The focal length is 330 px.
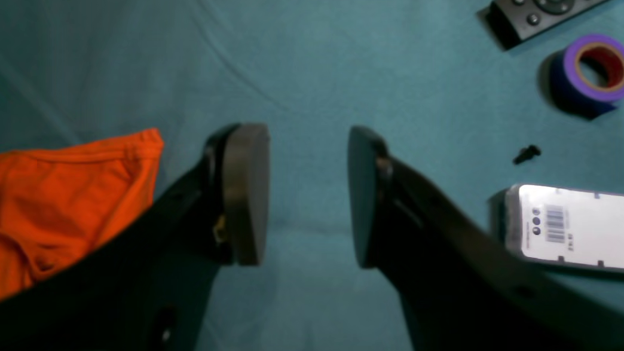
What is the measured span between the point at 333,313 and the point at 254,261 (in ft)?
0.478

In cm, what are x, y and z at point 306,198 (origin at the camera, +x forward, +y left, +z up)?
(23.3, 0.4, -1.6)

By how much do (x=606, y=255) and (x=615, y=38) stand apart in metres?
0.169

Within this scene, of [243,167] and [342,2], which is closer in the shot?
[243,167]

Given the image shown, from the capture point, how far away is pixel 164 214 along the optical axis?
0.241 feet

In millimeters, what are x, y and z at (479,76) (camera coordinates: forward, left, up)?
(248, -127, 75)

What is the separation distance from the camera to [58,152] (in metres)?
0.224

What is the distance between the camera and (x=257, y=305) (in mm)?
221

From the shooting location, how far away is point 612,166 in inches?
9.29

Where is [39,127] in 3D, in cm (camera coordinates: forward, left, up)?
(24.1, 20.6, 3.7)

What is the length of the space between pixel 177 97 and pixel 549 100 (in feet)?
0.916

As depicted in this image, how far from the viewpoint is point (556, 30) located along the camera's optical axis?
252mm

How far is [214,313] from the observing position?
0.720ft

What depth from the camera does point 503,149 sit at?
238 mm

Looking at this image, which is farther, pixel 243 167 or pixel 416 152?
pixel 416 152

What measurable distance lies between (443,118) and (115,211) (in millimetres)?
239

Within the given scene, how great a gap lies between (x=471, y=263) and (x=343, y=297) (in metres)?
0.175

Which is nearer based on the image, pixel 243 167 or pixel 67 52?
pixel 243 167

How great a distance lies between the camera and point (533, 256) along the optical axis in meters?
0.207

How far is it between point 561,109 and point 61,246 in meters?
0.367

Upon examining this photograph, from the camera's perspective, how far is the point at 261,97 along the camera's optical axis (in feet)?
0.806
